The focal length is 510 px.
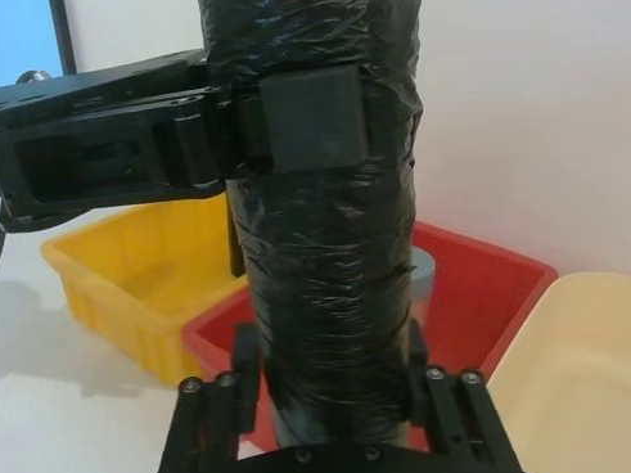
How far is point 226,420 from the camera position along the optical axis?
13.5 cm

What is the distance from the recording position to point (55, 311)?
438 millimetres

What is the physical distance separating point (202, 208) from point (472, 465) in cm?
41.6

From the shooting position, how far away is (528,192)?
1.346ft

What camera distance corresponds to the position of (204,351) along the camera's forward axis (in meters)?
0.30

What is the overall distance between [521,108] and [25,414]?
427 millimetres

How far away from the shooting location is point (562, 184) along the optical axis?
1.285 feet

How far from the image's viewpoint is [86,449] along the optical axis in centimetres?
32.6

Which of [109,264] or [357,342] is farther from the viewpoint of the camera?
[109,264]

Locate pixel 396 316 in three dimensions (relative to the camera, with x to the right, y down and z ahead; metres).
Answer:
(0.022, 0.022, 0.142)

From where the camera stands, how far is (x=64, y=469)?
0.31m

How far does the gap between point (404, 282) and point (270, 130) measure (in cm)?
5.7

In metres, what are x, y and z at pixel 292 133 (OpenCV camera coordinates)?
(-0.005, -0.024, 0.115)

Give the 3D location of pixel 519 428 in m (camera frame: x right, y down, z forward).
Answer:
(0.123, 0.116, 0.311)

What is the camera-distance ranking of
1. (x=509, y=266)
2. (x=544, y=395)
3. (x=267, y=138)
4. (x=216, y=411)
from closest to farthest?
1. (x=267, y=138)
2. (x=216, y=411)
3. (x=544, y=395)
4. (x=509, y=266)

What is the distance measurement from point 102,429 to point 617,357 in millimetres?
353

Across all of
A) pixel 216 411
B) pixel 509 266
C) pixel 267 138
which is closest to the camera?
pixel 267 138

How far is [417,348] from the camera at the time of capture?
154mm

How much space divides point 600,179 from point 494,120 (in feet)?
0.29

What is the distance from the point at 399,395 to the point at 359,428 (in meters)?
0.01

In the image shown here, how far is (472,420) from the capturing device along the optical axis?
13.6 cm

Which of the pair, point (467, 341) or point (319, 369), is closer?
point (319, 369)
